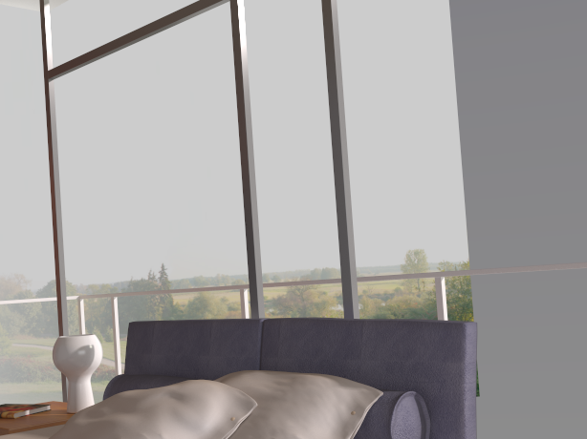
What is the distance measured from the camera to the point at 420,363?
2.51 meters

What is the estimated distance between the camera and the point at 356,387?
2466mm

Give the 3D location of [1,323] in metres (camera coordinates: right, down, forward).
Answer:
(-7.68, 2.72, 21.76)

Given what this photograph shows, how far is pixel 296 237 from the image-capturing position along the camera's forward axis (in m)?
22.8

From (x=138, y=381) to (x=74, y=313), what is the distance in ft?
64.3

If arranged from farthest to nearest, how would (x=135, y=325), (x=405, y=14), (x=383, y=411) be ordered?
(x=405, y=14) → (x=135, y=325) → (x=383, y=411)

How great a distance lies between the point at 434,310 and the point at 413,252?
5.45 ft

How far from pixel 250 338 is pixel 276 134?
65.9 ft

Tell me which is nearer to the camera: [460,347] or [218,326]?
[460,347]

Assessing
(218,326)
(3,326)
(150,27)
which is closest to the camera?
(218,326)

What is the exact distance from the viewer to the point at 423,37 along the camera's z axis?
2359cm

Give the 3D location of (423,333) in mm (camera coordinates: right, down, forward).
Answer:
(382, 338, 2529)

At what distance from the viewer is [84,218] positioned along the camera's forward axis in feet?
72.9

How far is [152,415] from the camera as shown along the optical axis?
2491mm

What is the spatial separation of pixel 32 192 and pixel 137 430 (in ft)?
68.1

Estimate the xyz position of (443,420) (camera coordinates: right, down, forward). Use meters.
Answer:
(0.42, 0.57, 2.43)

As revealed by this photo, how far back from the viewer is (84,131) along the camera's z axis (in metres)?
22.4

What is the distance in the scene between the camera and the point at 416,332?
100 inches

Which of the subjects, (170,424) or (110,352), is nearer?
(170,424)

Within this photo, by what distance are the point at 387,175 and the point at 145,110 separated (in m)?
6.74

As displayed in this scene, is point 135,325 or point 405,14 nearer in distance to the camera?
point 135,325

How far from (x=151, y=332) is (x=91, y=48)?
2037 cm

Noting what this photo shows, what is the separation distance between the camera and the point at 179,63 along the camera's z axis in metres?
22.8
